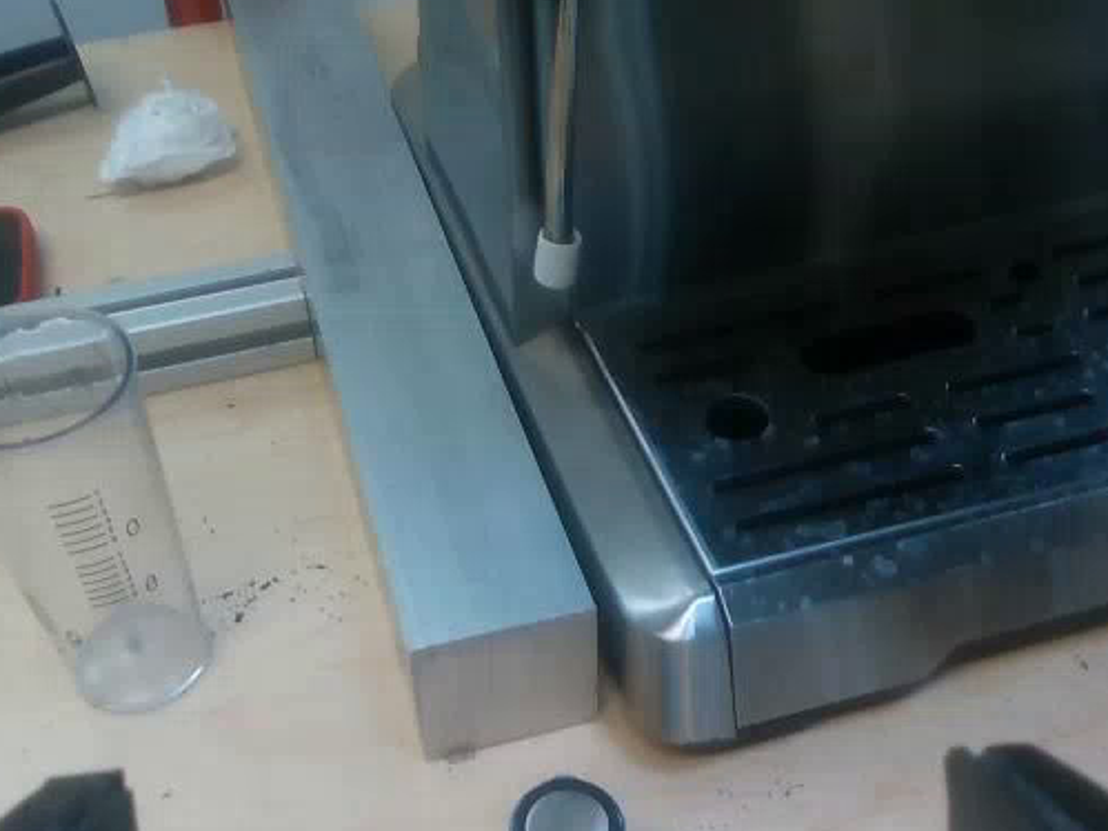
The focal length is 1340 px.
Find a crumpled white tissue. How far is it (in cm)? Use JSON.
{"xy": [169, 138], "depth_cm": 57.2}
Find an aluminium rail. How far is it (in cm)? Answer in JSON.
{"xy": [218, 323], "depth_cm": 48.1}
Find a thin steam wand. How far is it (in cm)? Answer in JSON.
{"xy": [556, 138], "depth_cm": 36.7}
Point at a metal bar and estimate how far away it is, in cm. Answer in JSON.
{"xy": [407, 361], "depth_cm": 41.7}
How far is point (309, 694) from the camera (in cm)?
40.0
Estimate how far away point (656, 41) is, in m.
0.360
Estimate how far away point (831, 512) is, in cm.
36.2
